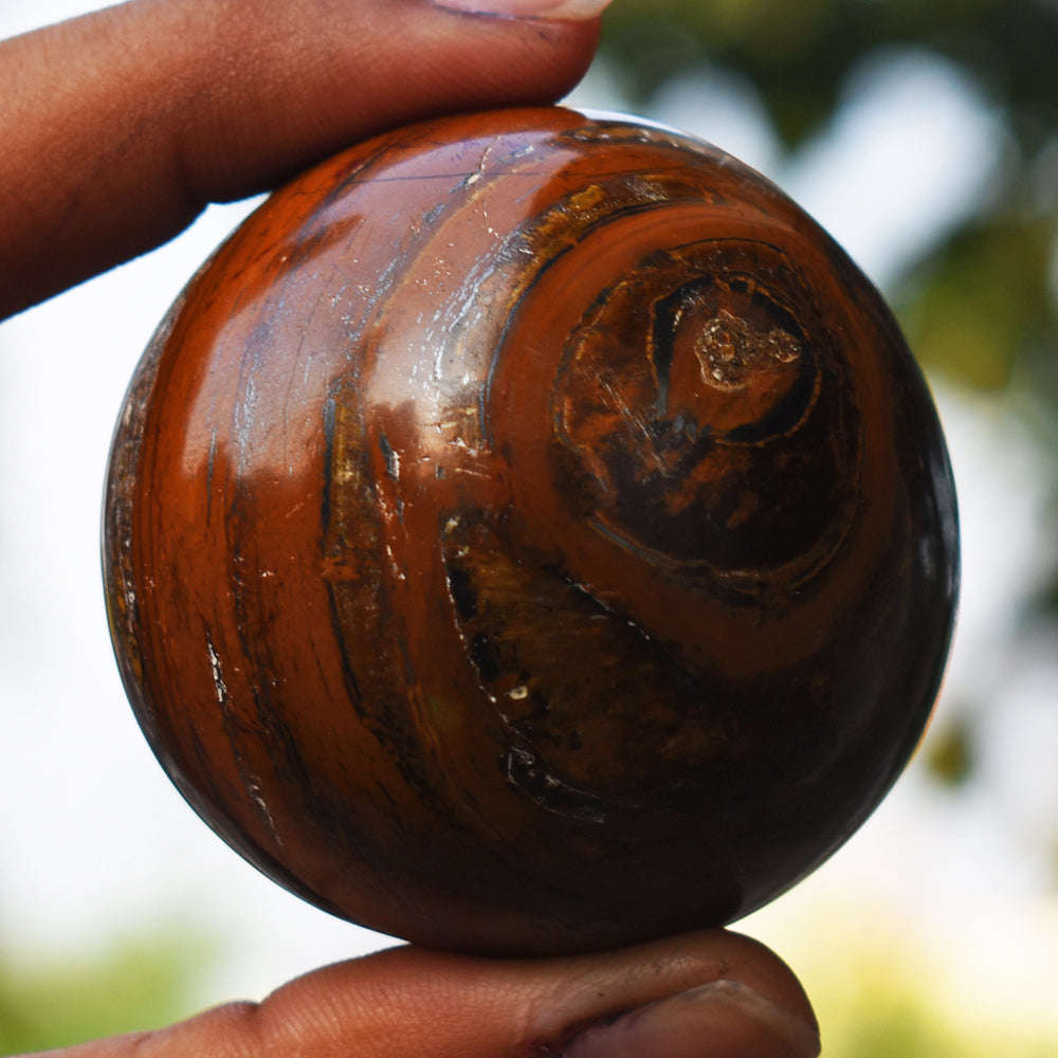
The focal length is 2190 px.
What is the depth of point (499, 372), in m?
0.150
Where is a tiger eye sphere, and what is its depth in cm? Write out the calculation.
Position in the image: (529, 540)
Endpoints: (123, 413), (942, 667)
Apparent size = √((942 − 123)² + (667 − 413)²) = 857 px
Real size ≈ 6.0 cm
Depth = focal length × real size / apparent size = 2190 × 6.0 / 857 = 15.3 cm
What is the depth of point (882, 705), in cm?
16.0
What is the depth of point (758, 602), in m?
0.151
